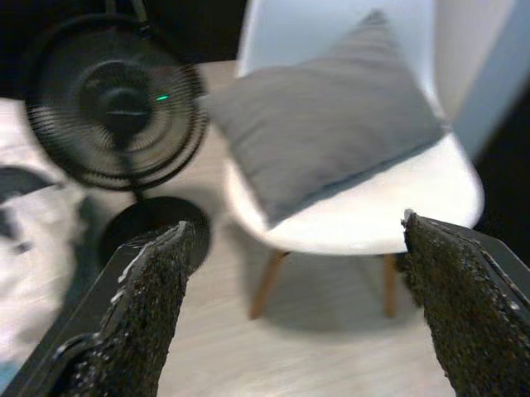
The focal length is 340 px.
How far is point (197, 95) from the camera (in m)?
0.708
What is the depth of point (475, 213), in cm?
57.0
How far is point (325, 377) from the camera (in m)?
0.803
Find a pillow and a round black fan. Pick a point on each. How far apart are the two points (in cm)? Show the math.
Pillow: at (306, 126), depth ≈ 53.5 cm
Round black fan: at (111, 90), depth ≈ 62.1 cm
Gap across the image ≈ 36.1 cm
Depth gap = 62.1 - 53.5 = 8.6 cm
Distance = √(gap across the image² + depth gap²) = √(36.1² + 8.6²) = 37.1 cm
